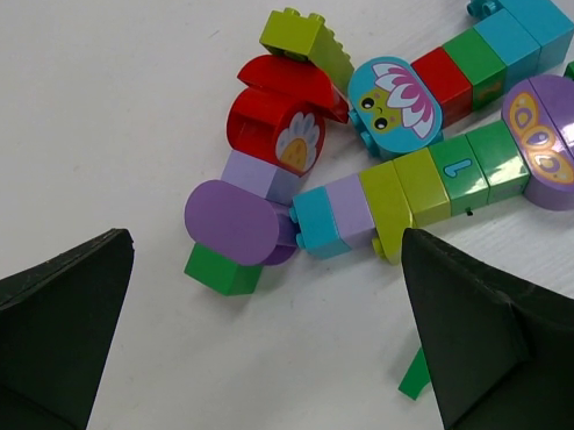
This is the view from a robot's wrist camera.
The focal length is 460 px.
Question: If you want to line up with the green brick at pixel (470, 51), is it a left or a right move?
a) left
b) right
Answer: b

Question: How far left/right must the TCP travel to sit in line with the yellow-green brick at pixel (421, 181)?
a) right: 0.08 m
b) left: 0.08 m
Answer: a

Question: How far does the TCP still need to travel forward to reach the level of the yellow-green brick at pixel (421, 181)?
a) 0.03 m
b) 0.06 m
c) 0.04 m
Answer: b

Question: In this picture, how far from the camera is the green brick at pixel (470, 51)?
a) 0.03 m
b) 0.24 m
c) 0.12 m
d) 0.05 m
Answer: b

